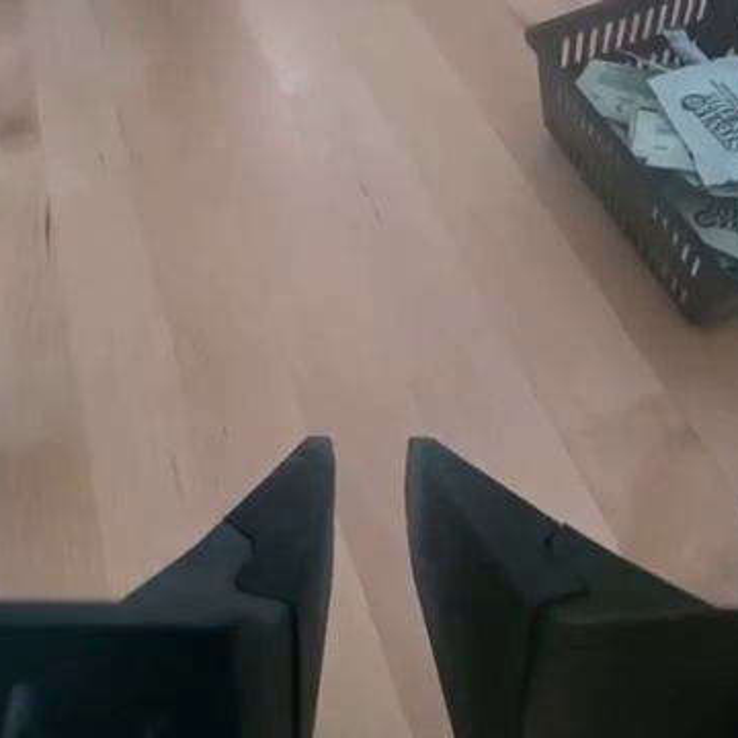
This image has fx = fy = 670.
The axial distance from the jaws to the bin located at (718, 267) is 5.2 inches.
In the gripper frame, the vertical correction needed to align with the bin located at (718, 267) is 0.3 inches up.
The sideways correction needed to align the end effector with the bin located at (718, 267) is 5.2 inches to the right.
